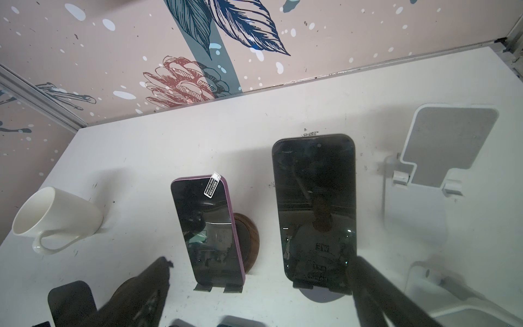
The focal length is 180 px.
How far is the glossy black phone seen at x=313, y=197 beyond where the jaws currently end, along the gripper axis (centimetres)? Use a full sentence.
The remaining forward travel before the fingers are even with the glossy black phone seen at x=313, y=197 is 7.5 cm.
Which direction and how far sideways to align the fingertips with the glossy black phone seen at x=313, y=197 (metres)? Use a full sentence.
With respect to the gripper tips, the lateral displacement of the glossy black phone seen at x=313, y=197 is 0.051 m to the right.
